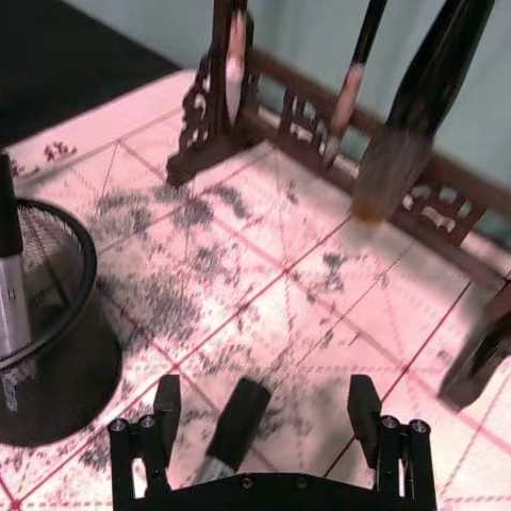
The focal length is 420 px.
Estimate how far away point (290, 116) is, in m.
0.282
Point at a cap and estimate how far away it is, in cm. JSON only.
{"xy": [236, 423], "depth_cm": 21.2}
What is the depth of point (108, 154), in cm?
35.6
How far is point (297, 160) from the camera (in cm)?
29.0
